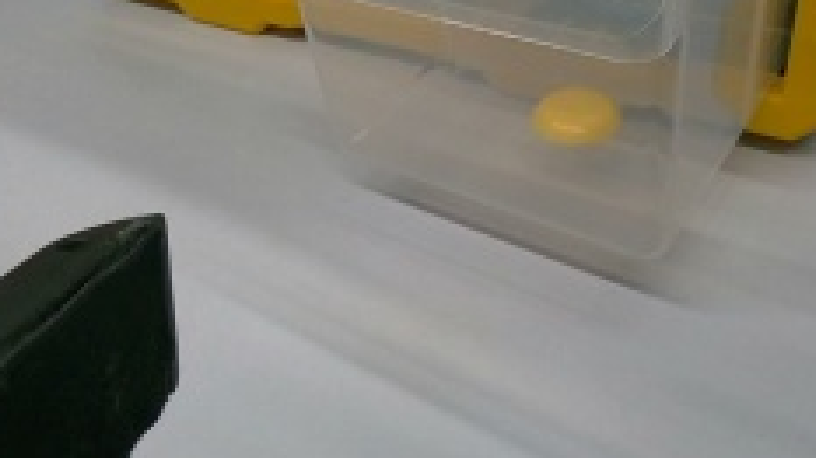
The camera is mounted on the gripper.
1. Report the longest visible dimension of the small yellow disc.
around 0.021 metres
